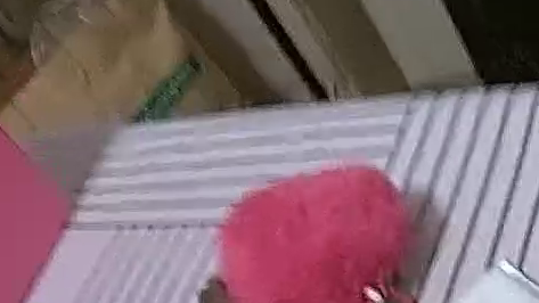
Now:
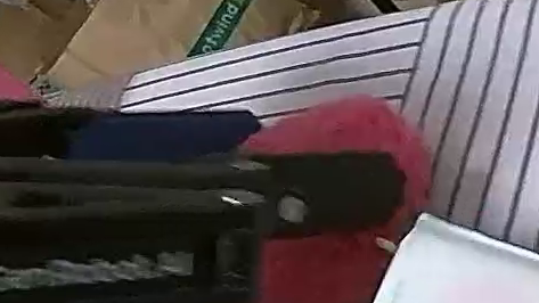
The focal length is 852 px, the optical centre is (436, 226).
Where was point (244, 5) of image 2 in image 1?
[184, 84]
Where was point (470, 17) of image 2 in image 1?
[449, 106]
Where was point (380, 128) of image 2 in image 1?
[375, 190]
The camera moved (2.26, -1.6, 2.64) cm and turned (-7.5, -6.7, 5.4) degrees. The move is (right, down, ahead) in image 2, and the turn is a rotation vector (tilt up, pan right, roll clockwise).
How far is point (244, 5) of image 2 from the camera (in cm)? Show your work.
In image 1: (184, 84)
Lens distortion: too large to triangulate
Depth by eye ≈ 113.9 cm
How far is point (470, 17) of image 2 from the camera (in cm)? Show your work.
In image 1: (449, 106)
Lens distortion: small
Corrected for the turn = (449, 106) rotated by (7.5, 6.7, -5.4) degrees = (534, -17)
Shift in x = 534 - 470 = 64 px
Pixels from centre = 534 - 436 = 98 px
Depth = (focal length · move right - pixels from centre · move ahead) / shift = (852 · 2.26 - 98 · 2.64) / 64 = (1925.52 - 258.72) / 64 = 1666.8 / 64 = 26.0 cm
